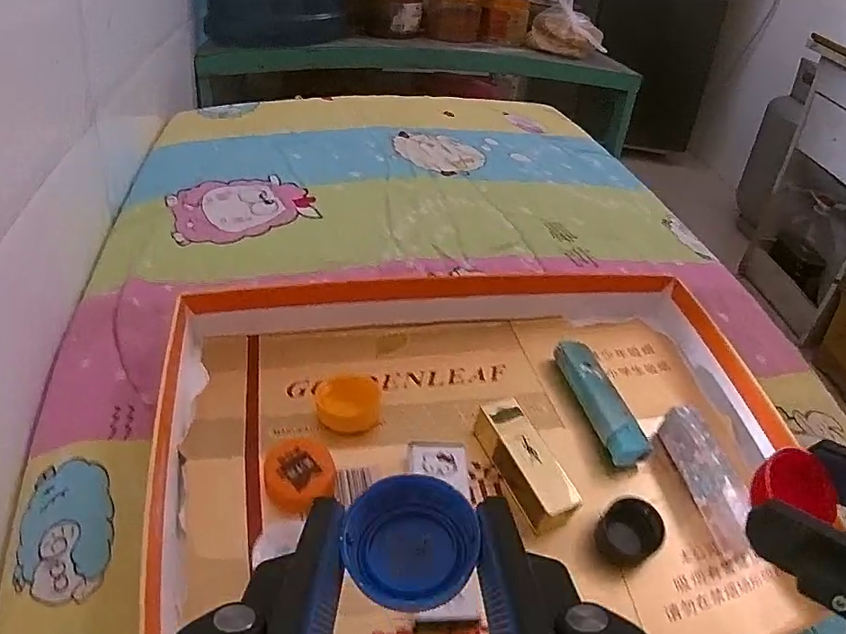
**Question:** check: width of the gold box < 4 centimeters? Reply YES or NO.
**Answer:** YES

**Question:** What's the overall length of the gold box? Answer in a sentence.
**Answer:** That's around 6.2 centimeters.

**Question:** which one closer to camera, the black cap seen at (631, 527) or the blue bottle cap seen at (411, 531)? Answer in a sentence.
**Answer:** The blue bottle cap is closest.

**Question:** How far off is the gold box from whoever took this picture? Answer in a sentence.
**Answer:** The depth is 21.8 centimeters.

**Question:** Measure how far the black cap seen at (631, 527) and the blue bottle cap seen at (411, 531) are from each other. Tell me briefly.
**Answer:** Roughly 14.5 centimeters in a straight line.

